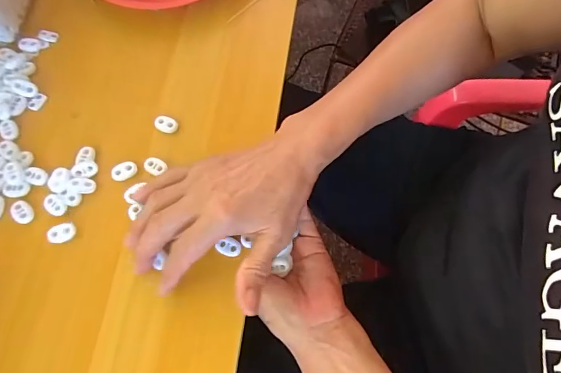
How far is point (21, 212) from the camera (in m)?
0.34
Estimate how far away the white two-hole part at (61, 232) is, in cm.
33.3
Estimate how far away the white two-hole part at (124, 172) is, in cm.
35.3
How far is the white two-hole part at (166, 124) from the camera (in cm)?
37.4
